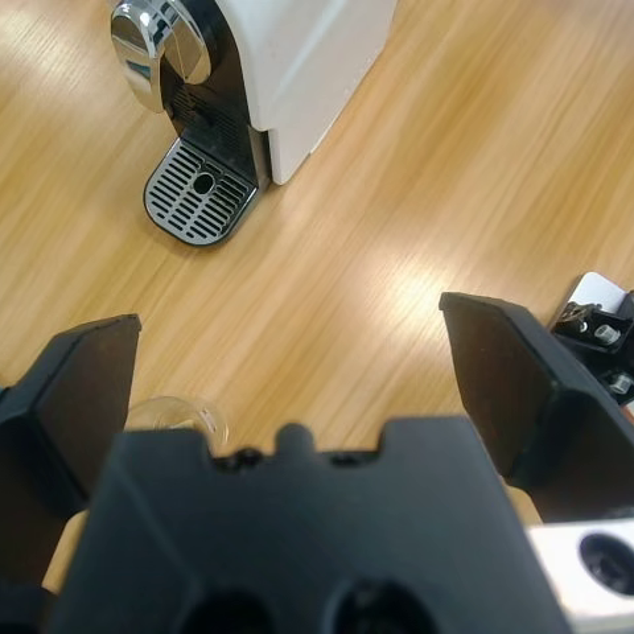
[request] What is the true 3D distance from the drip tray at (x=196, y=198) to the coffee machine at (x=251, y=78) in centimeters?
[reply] 14.5
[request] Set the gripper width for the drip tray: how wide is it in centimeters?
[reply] 8.4
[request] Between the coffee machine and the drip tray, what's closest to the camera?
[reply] coffee machine
